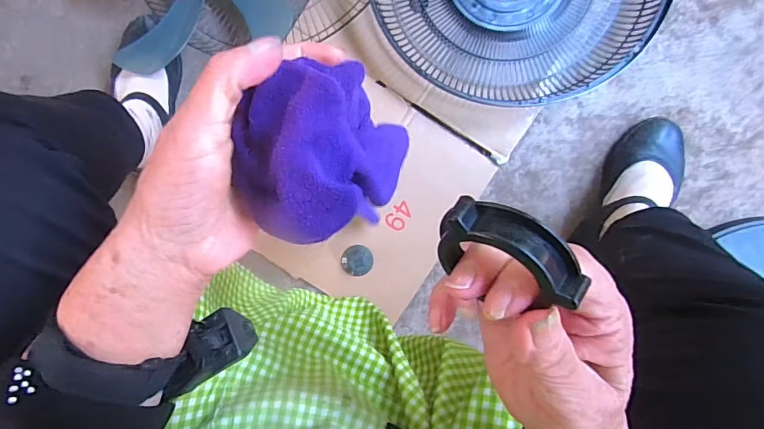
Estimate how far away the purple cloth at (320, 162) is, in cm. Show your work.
Edge pixels: (303, 57), (303, 245)
Actual size ≈ 9.6 cm
Apparent size = 245 - 57 = 188 px
Focal length ≈ 440 px
Distance = focal length * actual size / apparent size = 440 * 9.6 / 188 = 22.5 cm
